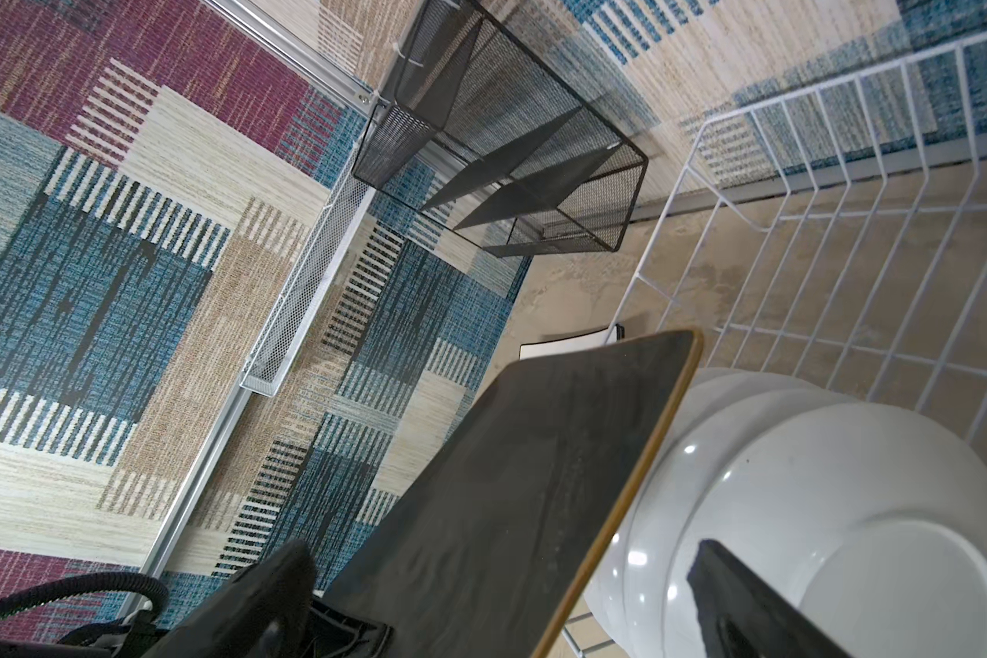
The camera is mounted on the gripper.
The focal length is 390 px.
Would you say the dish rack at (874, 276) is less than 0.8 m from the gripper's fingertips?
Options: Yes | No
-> Yes
